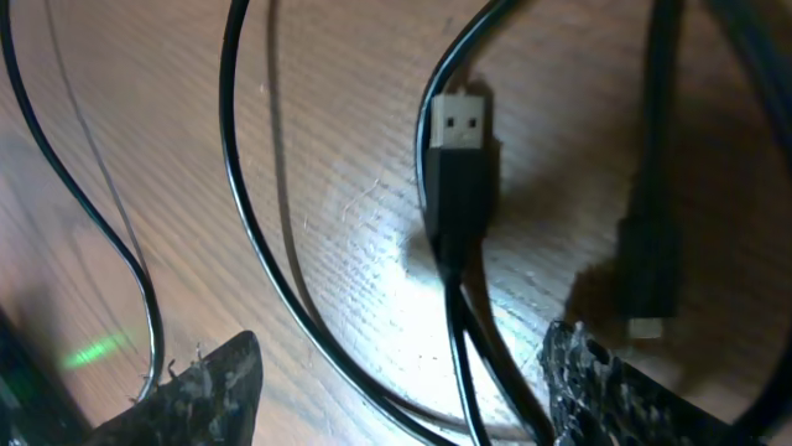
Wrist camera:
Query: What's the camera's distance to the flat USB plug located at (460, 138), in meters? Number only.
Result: 0.100
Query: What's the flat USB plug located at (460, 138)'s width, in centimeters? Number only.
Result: 1.6
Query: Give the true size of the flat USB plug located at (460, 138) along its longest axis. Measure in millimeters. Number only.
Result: 46
